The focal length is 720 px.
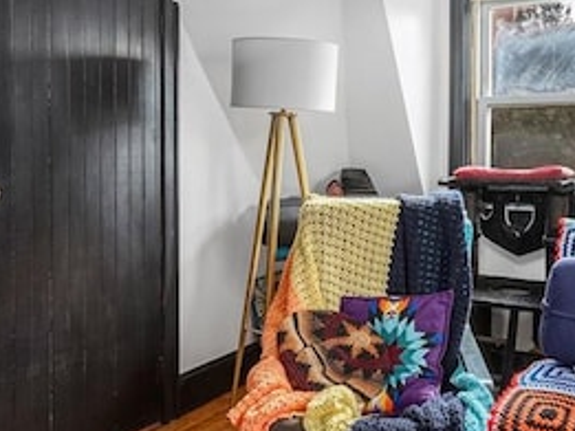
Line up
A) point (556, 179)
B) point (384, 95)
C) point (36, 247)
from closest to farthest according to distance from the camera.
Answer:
point (36, 247), point (556, 179), point (384, 95)

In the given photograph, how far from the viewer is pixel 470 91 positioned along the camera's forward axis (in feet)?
12.7

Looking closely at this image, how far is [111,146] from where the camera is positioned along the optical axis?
2.71 m

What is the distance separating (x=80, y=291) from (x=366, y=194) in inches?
62.7

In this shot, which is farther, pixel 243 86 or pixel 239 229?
pixel 239 229

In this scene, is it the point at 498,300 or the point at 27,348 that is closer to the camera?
the point at 27,348

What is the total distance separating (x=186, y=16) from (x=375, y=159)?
1433 millimetres

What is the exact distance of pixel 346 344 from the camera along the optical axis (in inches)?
92.7

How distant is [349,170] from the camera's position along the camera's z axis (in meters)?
3.77

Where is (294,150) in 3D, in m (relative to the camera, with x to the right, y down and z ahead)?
(0.03, -0.29, 3.15)

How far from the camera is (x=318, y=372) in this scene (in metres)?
2.32

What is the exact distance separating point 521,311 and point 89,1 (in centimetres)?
217

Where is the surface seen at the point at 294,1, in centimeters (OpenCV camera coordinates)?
(3, -102, 331)

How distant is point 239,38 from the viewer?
297 cm

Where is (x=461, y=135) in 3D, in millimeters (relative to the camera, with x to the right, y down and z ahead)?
(966, -450, 3880)

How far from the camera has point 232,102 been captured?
2.86 m

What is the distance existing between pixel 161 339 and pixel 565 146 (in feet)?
7.19

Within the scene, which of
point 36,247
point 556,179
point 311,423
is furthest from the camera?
point 556,179

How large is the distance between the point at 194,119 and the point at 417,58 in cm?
136

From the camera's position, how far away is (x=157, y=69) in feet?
9.38

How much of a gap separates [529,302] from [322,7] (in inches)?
67.1

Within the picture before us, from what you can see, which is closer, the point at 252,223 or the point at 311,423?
the point at 311,423

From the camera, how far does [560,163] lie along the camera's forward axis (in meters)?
3.61
